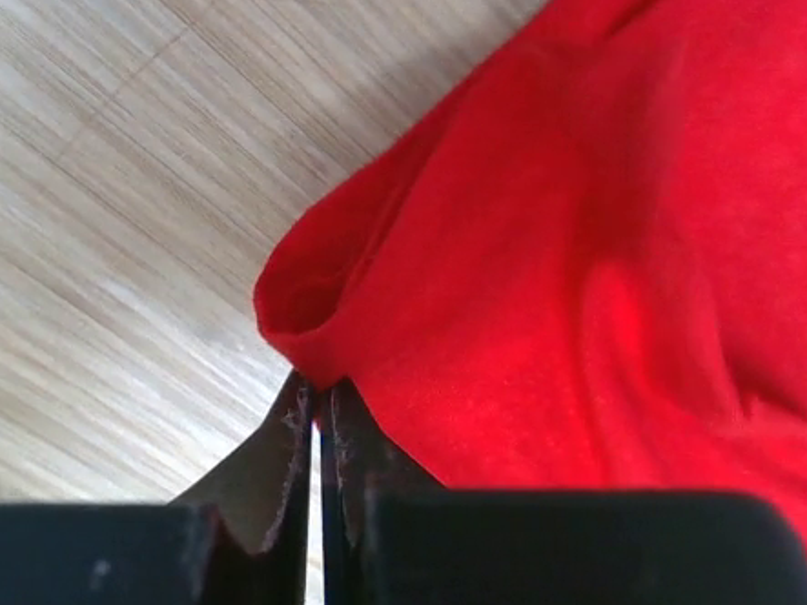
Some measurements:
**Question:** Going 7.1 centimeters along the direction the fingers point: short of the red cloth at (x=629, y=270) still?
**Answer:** no

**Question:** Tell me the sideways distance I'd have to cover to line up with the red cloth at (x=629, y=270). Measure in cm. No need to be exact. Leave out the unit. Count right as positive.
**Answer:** 7

